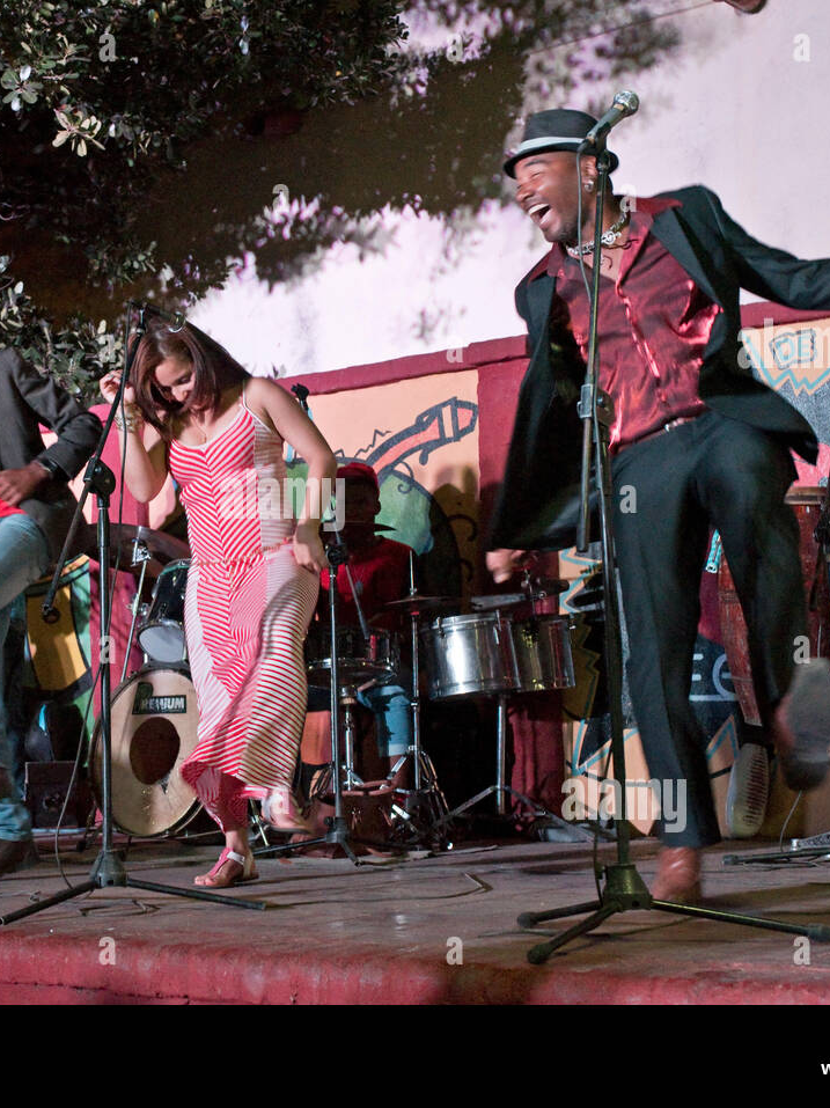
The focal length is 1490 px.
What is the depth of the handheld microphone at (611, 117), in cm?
374.4
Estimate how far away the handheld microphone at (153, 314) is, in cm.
503.1
